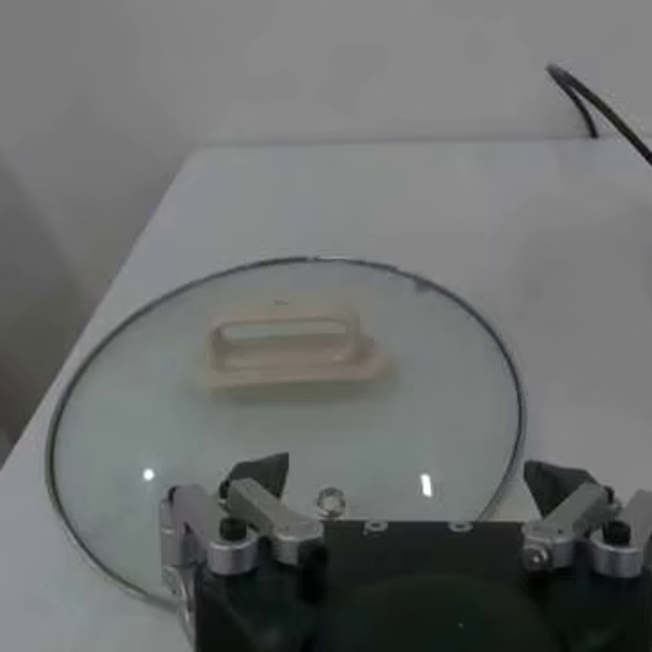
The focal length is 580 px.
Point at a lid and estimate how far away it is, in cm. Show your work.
Location: (325, 360)
Edge pixels: (48, 472), (508, 354)
Span in pixels = √((508 − 48)² + (472 − 354)²) = 475 px
True span ≈ 27.9 cm
Distance from the camera = focal length × true span ÷ span in pixels = 580 × 27.9 ÷ 475 = 34.1 cm
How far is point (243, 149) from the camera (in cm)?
62.9
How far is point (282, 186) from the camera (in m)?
0.562
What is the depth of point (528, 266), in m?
0.461
